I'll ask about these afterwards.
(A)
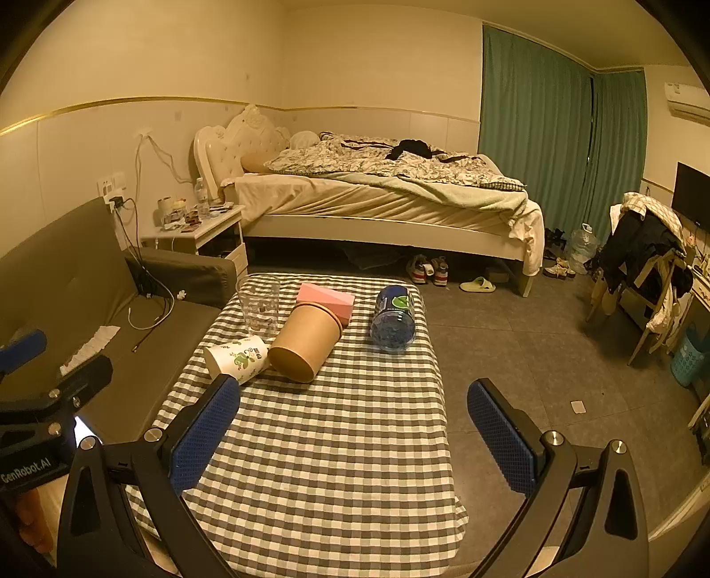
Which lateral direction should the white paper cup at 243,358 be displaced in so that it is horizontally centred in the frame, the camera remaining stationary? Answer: right
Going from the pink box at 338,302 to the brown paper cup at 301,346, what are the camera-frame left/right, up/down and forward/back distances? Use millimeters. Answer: 40 mm to the left / 55 mm down / 123 mm back
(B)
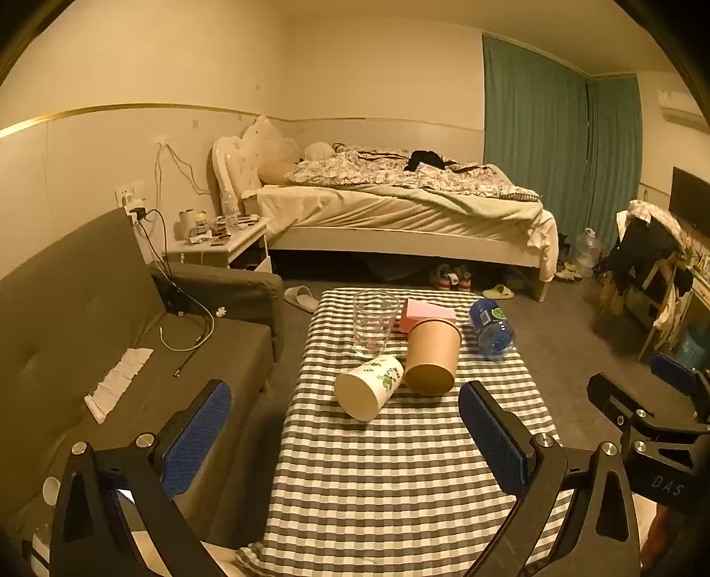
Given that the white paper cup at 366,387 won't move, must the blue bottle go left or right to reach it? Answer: left
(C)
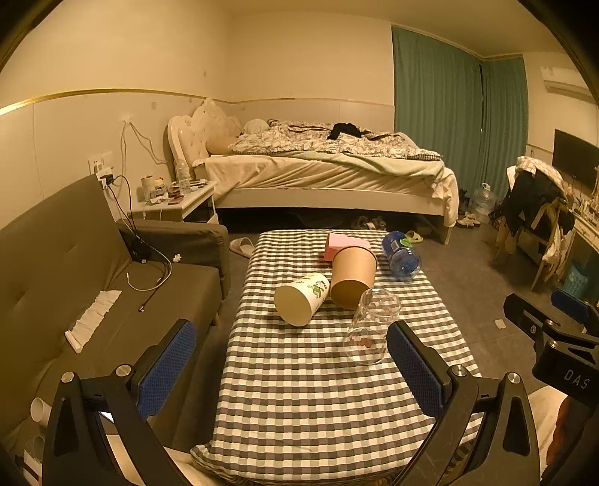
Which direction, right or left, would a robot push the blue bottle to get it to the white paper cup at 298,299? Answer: left
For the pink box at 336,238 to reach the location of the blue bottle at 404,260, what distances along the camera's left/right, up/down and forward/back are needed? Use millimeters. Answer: 140 mm to the right / 47 mm down / 47 mm back
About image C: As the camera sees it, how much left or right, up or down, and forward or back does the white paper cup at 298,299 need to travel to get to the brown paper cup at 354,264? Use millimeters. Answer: 96 mm to the right / 51 mm up / 42 mm forward
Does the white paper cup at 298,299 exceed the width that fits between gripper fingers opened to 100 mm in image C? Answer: no
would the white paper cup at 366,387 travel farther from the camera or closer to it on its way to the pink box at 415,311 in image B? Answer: farther
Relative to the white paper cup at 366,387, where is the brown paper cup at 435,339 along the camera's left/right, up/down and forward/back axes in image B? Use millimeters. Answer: 102 mm to the right / 50 mm up / 52 mm forward
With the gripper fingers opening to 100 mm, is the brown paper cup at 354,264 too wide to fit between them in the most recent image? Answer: no
